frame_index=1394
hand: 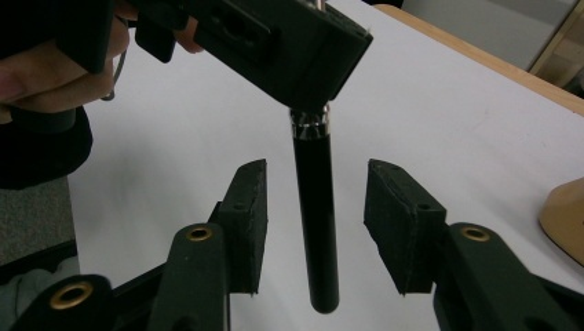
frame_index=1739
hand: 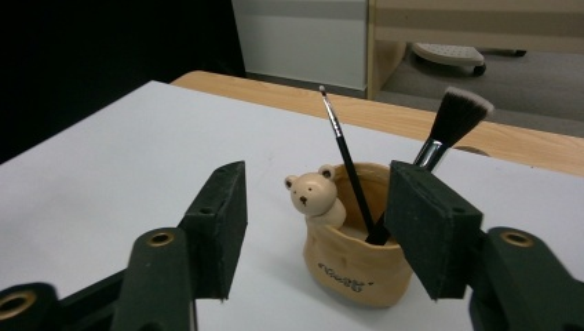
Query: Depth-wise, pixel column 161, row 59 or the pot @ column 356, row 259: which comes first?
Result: the pot @ column 356, row 259
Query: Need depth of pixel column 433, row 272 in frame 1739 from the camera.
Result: 0.08 m
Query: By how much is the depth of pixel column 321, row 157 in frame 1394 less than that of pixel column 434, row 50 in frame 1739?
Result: 1.57 m
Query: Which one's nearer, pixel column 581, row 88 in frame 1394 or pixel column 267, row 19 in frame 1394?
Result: pixel column 267, row 19 in frame 1394
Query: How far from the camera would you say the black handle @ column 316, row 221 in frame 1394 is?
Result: 0.08 m
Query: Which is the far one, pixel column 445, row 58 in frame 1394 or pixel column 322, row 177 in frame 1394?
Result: pixel column 445, row 58 in frame 1394
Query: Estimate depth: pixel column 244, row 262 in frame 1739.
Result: 0.25 m
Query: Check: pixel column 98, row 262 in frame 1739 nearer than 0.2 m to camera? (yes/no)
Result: no
